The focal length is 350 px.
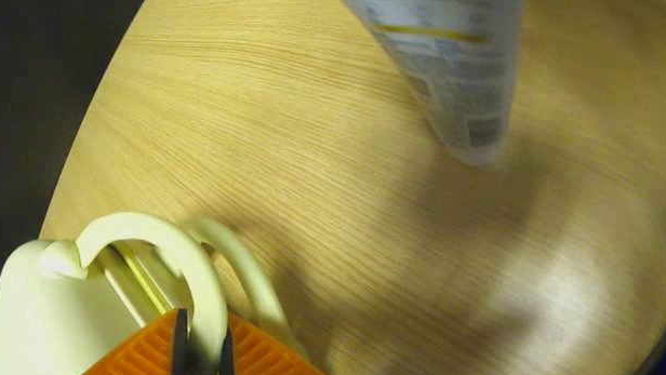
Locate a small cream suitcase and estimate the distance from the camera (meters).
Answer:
(44,319), 0.139 meters

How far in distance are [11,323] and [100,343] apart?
0.252 feet

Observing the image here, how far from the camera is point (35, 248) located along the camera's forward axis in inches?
7.08

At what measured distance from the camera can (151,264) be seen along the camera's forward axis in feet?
0.67

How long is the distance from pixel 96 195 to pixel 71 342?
0.37 meters

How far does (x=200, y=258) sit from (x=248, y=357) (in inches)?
2.41

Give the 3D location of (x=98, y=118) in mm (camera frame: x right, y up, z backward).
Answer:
(-393, 138, -481)

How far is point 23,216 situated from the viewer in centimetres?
47.2

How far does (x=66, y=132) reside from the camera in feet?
1.62

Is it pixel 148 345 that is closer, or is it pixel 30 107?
pixel 148 345

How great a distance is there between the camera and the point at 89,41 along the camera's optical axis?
453 millimetres

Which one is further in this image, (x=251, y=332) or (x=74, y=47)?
(x=74, y=47)

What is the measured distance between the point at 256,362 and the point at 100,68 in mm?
645

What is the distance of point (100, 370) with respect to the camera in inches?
3.26

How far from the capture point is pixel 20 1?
29.6cm

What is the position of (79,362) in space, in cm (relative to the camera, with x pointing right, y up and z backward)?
(-12.4, -11.5, -12.8)

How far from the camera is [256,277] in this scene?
18.6 cm

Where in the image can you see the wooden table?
(288,132)

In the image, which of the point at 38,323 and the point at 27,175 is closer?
the point at 38,323
